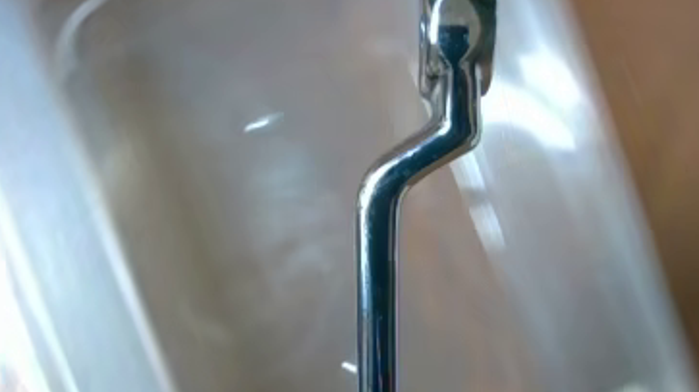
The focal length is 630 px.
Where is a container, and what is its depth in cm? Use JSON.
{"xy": [159, 64], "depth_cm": 27.6}
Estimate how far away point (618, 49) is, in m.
0.305
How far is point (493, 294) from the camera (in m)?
0.292
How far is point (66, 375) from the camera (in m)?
0.268
